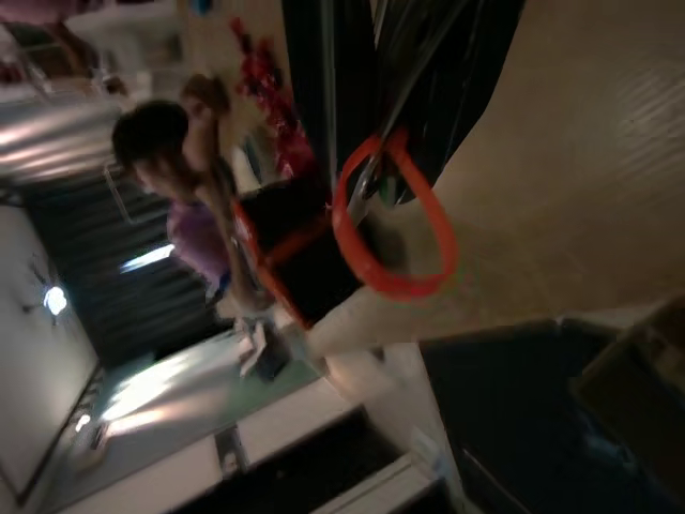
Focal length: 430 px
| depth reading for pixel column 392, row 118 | 2.8 inches |
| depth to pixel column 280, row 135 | 23.3 inches |
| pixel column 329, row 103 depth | 2.7 inches |
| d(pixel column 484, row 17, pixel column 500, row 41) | 0.2 inches |
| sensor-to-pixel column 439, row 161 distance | 3.1 inches |
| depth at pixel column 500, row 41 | 2.5 inches |
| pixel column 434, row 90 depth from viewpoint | 2.7 inches |
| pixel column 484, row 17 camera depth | 2.4 inches |
